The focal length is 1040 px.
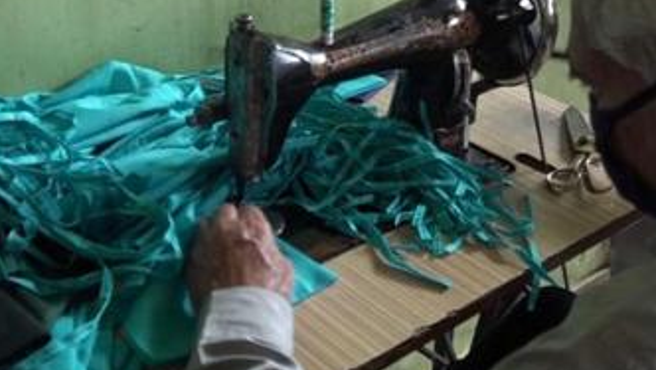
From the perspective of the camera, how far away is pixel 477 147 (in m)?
1.41

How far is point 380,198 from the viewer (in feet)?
4.07

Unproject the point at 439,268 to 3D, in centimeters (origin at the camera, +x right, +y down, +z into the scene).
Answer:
(12, 9, 116)

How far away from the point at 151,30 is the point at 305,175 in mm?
364

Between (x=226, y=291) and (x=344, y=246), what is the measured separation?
0.70 feet

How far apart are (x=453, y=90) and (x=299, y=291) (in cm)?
34

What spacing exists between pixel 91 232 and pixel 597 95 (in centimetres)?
55

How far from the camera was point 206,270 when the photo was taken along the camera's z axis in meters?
1.06

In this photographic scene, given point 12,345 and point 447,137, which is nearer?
point 12,345

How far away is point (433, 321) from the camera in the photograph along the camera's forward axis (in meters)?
1.07

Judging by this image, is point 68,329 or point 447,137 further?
point 447,137

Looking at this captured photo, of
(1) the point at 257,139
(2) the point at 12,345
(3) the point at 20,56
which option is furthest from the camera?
(3) the point at 20,56

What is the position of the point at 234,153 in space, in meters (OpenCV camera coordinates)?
(-0.10, -0.03, 1.14)

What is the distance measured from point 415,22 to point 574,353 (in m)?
0.63

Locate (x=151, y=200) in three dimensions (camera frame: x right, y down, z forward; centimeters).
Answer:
(-19, 2, 114)

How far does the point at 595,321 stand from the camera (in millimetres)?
692

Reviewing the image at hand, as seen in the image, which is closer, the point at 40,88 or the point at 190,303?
the point at 190,303

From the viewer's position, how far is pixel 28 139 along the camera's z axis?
1.22 metres

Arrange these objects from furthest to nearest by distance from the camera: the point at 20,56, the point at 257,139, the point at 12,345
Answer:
1. the point at 20,56
2. the point at 257,139
3. the point at 12,345

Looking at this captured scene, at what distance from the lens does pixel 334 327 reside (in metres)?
1.07

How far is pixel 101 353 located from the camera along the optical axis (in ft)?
3.32

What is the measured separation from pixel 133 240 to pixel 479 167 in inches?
17.8

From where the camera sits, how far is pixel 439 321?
108cm
